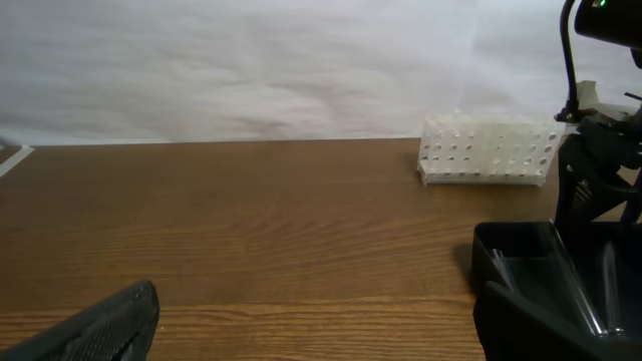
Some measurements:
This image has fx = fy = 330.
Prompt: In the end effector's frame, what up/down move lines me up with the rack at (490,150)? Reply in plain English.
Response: In gripper coordinates, the vertical correction needed to align with the rack at (490,150) is 0.090 m down.

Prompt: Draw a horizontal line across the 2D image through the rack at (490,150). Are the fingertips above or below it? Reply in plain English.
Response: In the 2D image, the fingertips are below the rack at (490,150).

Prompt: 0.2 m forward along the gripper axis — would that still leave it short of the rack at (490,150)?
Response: Yep

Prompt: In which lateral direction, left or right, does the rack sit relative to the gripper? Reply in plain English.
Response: Horizontally, the rack is offset from the gripper to the right.

